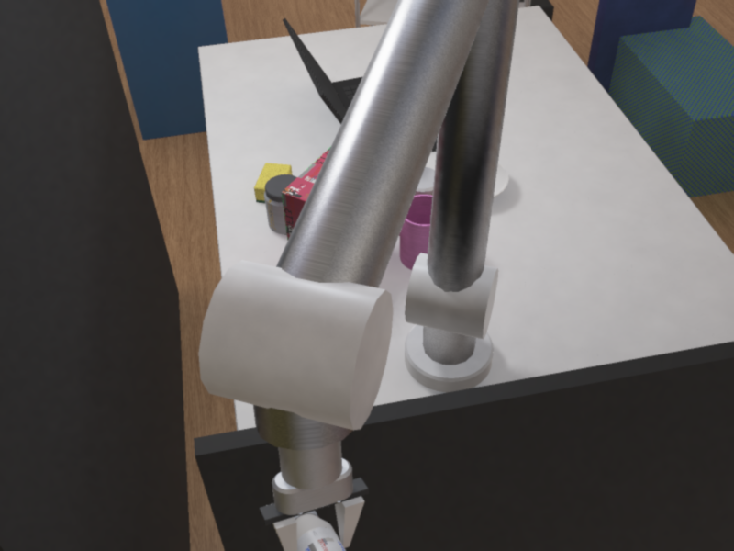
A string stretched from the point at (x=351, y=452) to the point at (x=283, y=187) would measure 3 feet.
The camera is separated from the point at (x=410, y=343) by 4 feet.
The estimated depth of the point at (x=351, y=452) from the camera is 3 feet.
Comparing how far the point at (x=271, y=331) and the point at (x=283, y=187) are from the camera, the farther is the point at (x=283, y=187).
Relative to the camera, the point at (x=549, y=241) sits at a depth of 5 feet.
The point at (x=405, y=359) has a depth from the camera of 4 feet.
